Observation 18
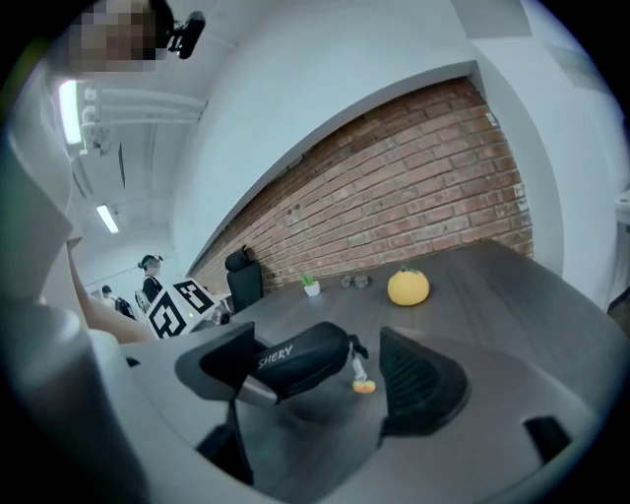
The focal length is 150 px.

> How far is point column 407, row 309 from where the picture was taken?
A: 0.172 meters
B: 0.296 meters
B
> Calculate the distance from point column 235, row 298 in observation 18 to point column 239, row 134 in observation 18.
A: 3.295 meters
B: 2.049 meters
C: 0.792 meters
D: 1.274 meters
D
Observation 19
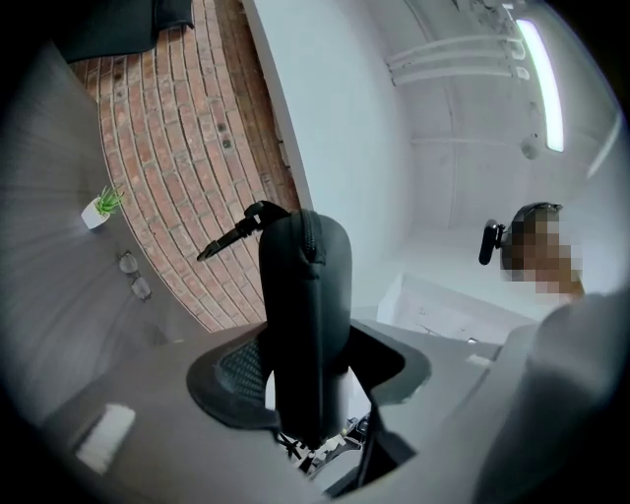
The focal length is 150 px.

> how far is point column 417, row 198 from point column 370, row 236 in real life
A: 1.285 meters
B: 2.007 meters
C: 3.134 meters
A
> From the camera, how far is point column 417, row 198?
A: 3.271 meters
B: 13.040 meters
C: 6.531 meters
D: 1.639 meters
D
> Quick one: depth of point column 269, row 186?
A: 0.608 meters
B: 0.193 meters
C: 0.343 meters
A
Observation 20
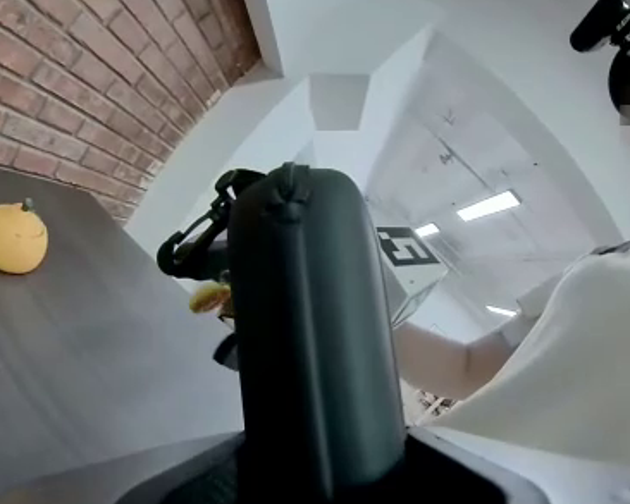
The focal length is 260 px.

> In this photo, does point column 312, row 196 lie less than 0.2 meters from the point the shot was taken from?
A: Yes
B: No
A
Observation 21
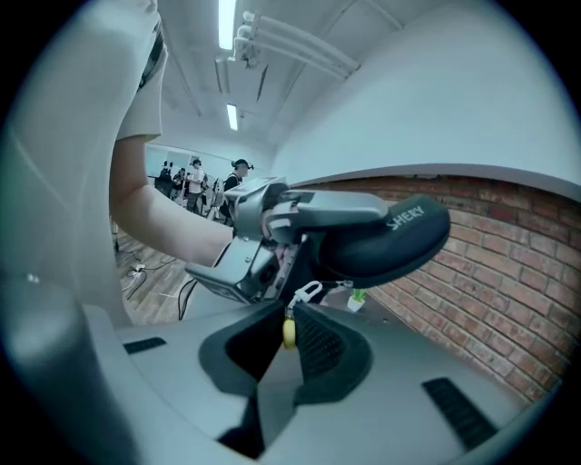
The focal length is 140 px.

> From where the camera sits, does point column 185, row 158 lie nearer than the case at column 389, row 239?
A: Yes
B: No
B
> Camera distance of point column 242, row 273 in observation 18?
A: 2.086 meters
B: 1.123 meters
B
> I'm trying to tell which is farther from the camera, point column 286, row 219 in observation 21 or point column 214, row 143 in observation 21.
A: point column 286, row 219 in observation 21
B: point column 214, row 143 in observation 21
B
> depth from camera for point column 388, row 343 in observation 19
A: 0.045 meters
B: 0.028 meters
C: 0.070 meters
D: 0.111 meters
C
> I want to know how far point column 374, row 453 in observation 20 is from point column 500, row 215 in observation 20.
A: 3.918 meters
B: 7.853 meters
A
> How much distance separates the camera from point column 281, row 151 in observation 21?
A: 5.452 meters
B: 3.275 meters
B
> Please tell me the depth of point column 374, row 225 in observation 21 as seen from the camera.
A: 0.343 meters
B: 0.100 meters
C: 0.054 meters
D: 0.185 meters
B
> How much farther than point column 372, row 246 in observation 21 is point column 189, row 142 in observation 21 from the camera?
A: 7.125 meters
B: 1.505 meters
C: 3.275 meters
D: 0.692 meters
C
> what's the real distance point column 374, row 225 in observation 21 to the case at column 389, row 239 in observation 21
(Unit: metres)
0.016 meters.
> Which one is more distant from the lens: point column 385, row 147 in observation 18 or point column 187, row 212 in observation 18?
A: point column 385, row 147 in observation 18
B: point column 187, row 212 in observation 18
B
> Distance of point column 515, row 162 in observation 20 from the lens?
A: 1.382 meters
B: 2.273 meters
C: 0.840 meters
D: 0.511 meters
B
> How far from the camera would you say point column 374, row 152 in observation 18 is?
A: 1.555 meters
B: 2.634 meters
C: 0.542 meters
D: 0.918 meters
C
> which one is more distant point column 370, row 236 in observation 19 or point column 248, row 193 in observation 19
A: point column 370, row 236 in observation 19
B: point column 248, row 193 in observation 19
A
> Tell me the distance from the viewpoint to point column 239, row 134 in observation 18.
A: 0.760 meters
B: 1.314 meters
A
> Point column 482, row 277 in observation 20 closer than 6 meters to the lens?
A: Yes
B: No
A
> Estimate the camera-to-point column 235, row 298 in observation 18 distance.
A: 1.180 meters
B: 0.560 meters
A
